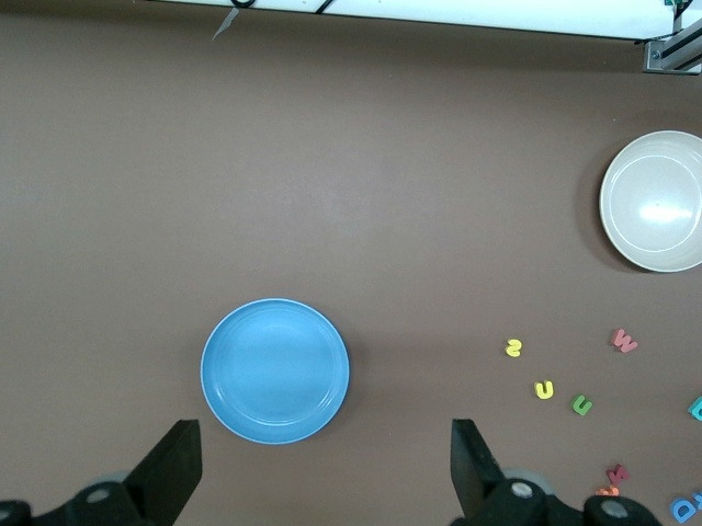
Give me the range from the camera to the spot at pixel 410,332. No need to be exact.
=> 60cm
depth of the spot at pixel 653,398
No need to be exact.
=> 62cm
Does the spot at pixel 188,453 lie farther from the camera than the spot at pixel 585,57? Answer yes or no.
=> No
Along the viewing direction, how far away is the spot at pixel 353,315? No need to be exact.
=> 60cm
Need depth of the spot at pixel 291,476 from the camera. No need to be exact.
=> 60cm
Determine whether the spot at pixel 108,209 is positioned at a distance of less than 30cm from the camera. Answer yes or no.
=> No
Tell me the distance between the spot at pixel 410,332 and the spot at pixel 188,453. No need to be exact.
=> 48cm
